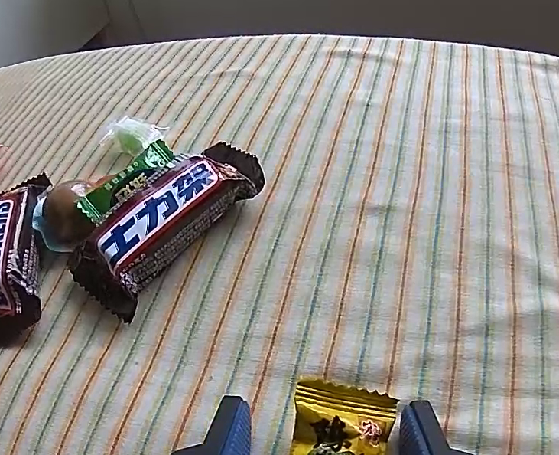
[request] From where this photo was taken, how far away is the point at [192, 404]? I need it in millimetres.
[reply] About 130 millimetres from the camera.
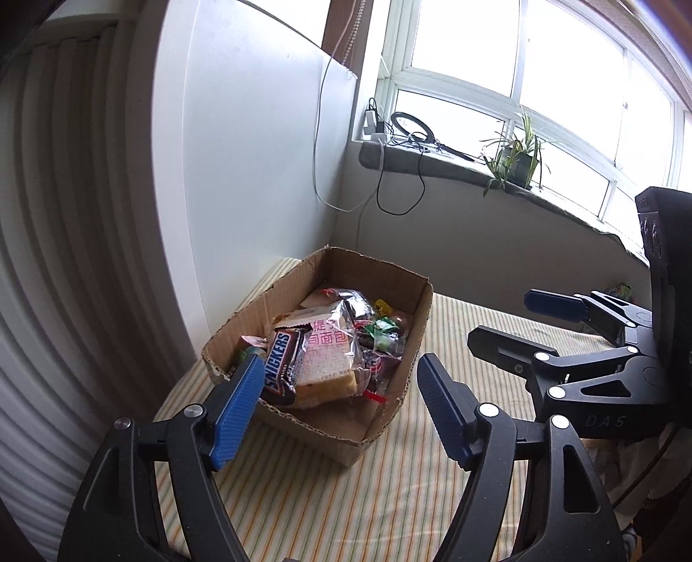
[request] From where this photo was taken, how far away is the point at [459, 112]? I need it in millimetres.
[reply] About 1111 millimetres from the camera.
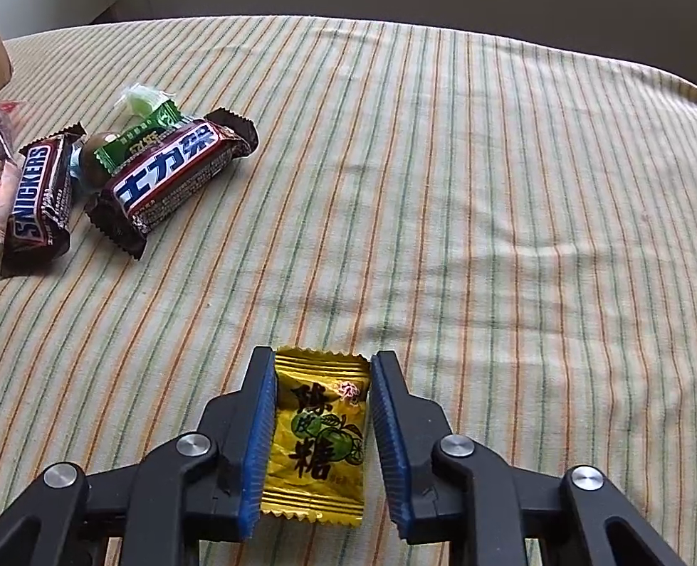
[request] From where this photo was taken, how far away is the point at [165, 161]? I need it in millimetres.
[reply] About 163 millimetres from the camera.
